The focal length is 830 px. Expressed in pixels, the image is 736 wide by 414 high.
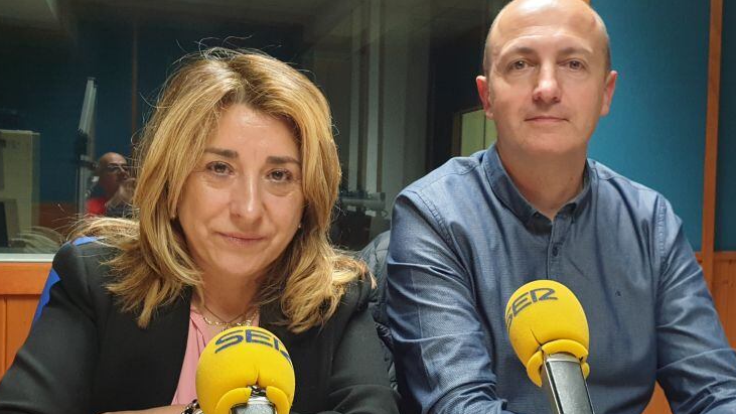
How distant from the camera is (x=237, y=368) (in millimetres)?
705

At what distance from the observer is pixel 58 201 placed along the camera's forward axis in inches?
111

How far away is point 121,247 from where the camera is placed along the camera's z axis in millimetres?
1395

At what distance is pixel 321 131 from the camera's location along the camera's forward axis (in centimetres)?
137

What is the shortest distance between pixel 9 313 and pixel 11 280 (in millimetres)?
106

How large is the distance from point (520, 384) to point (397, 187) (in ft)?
5.79

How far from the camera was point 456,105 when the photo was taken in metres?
3.21

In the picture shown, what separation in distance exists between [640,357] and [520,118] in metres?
0.51

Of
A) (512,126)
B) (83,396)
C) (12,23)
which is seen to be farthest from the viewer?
(12,23)

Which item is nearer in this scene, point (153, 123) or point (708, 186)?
point (153, 123)

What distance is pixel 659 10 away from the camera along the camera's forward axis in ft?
10.1

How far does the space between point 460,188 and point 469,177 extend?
49 millimetres

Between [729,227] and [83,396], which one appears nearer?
[83,396]

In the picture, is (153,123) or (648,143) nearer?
(153,123)

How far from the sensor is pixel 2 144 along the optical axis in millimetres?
2751

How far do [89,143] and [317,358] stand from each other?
1.78 m

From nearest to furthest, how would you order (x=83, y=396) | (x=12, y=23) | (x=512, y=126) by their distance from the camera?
(x=83, y=396)
(x=512, y=126)
(x=12, y=23)

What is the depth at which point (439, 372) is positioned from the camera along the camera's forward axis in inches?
50.4

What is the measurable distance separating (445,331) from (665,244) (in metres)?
0.53

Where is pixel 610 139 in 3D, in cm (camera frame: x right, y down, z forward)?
(90, -25, 303)

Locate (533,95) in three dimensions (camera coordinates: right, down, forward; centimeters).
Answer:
(32, -21, 158)

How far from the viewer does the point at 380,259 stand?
67.5 inches

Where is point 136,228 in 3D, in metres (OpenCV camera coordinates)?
(-0.40, 0.04, 1.44)
